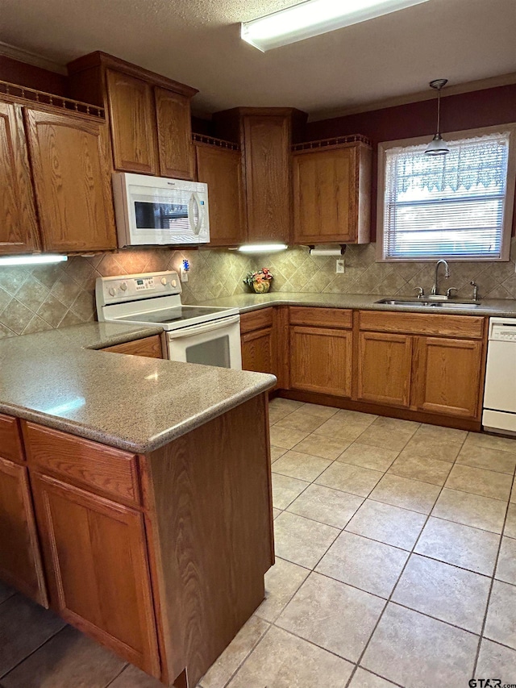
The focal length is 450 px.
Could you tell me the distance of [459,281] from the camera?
3555 mm

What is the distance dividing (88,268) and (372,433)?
89.0 inches

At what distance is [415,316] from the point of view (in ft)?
10.5

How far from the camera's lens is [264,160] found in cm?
376

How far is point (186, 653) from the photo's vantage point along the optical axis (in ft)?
4.50

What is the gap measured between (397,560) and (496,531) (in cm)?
54

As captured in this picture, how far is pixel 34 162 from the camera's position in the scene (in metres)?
2.27

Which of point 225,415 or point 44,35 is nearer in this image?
point 225,415

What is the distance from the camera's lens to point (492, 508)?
2293 mm

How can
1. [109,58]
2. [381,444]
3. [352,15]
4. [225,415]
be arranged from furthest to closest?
[381,444] → [109,58] → [352,15] → [225,415]

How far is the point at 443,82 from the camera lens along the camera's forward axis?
315 centimetres

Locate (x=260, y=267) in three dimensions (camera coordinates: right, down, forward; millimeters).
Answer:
(28, -753, 4441)

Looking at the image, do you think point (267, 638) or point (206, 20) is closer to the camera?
point (267, 638)

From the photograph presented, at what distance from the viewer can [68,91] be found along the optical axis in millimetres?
2691

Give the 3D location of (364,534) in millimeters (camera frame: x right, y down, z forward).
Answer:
(503, 902, 2141)

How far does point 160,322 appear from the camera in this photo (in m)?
2.84

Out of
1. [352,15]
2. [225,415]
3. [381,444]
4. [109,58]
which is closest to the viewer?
[225,415]

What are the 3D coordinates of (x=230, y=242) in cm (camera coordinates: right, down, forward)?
(-23, -84, 373)

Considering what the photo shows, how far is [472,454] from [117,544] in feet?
7.81

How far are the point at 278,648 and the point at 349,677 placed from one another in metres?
0.25

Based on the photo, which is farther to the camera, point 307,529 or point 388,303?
point 388,303

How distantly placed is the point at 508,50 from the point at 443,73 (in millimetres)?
426

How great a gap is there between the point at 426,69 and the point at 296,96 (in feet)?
3.06
